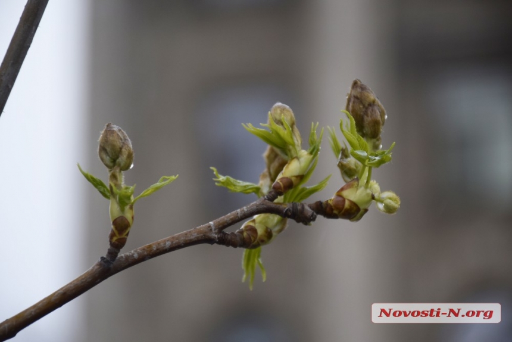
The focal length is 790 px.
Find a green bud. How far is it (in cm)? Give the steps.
Location: (366, 112)
Opposite edges: (355, 79), (378, 149)
Span in pixels = sqrt((378 - 355)^2 + (149 - 79)^2) = 74 px
Physical span ≈ 2.1 cm
Depth = focal length * physical span / span in pixels = 790 * 2.1 / 74 = 22.4 cm
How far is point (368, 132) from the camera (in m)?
0.233
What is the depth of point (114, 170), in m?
0.212
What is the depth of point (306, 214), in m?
0.219
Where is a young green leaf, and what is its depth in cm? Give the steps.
Location: (234, 184)
Opposite edges: (210, 168), (259, 192)
Span in pixels = sqrt((259 - 210)^2 + (192 - 168)^2) = 55 px
Physical span ≈ 1.7 cm
Depth = focal length * physical span / span in pixels = 790 * 1.7 / 55 = 24.4 cm
